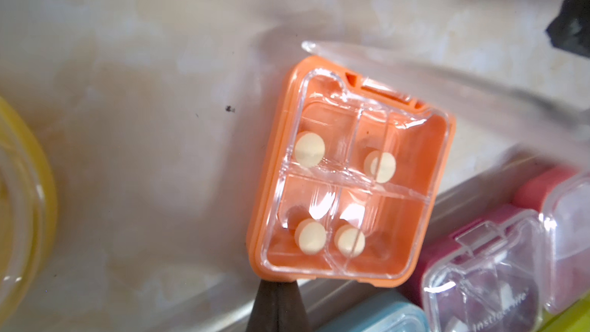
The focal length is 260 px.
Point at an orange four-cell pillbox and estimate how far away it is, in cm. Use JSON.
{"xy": [381, 133], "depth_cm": 9.7}
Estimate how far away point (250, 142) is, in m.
0.09
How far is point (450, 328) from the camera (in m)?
0.11
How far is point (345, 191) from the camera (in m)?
0.10
